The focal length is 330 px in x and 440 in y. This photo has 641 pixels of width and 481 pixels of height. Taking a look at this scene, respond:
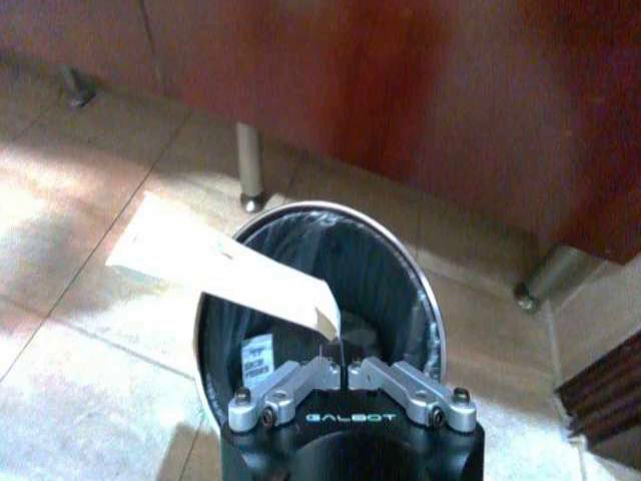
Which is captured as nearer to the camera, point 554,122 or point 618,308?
point 554,122

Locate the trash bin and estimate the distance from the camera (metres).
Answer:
(376, 276), 0.392 metres

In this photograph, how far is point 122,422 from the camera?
0.490m

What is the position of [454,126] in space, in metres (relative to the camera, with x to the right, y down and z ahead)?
(0.178, -0.123, 0.440)

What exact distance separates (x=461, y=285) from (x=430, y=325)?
0.401 meters

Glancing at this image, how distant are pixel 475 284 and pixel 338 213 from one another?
44.5cm

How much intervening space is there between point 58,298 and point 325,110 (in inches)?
20.43

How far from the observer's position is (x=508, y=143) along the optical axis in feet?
1.425

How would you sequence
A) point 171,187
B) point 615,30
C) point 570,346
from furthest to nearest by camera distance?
point 171,187, point 570,346, point 615,30

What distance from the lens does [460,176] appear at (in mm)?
482

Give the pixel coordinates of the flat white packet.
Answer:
(220, 265)

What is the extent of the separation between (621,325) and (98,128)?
3.476 feet

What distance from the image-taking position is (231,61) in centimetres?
47.3

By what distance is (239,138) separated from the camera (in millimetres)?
603

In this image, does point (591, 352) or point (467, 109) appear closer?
point (467, 109)

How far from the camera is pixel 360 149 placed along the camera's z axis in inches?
19.76

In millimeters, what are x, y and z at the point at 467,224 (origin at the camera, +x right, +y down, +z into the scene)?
(335, -39, 754)

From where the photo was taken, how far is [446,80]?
40.9cm

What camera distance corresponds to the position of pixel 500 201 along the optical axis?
488mm
